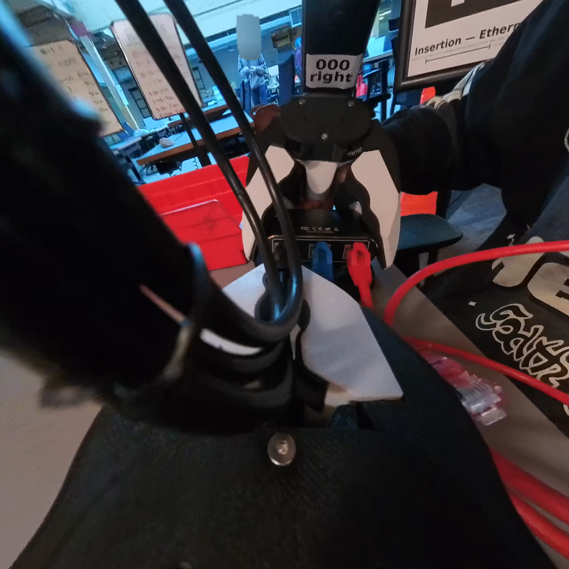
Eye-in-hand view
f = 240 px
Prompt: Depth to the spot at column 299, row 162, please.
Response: About 20.9cm.

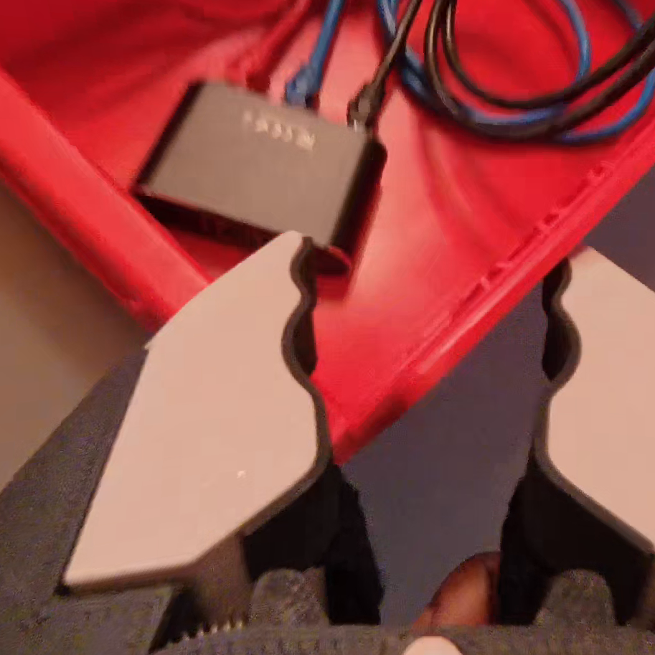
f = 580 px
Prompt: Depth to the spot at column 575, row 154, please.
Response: About 23.3cm.

